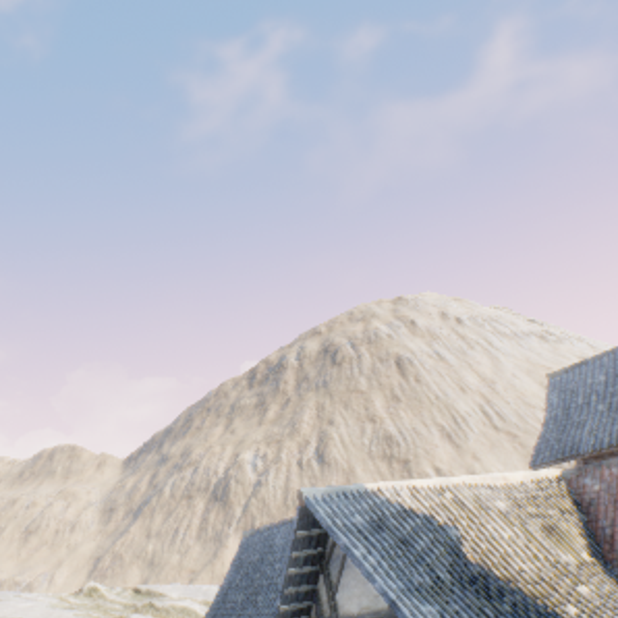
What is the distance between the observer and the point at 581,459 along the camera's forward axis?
21.1m

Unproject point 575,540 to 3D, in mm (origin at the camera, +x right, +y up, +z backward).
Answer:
(5390, -4918, -15283)

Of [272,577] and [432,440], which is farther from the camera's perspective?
[432,440]

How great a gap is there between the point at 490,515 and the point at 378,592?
427cm

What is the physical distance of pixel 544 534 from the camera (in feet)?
49.3

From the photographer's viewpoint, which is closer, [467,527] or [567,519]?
[467,527]

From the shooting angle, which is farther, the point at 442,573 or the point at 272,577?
the point at 272,577

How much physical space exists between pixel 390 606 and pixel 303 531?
8.59ft

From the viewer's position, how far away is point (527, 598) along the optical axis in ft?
41.8

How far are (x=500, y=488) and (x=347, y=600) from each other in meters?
4.82

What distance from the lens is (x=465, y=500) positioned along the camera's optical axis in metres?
15.1

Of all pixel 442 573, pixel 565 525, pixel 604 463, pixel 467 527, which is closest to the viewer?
pixel 442 573

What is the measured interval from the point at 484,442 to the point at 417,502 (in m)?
68.7

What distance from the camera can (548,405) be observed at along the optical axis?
23.4 meters

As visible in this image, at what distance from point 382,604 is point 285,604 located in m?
2.26

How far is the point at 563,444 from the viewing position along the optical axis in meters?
21.4

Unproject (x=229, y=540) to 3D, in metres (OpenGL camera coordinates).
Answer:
(-9.72, -26.38, -74.84)

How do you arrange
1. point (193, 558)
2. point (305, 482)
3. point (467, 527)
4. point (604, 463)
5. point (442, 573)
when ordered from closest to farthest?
point (442, 573) → point (467, 527) → point (604, 463) → point (193, 558) → point (305, 482)

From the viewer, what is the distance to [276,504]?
77677 millimetres

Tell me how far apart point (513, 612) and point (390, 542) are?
2199 millimetres

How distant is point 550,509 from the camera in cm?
1600

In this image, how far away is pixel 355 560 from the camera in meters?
12.0

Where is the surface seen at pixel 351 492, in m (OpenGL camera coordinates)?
(0.70, -3.74, -13.78)
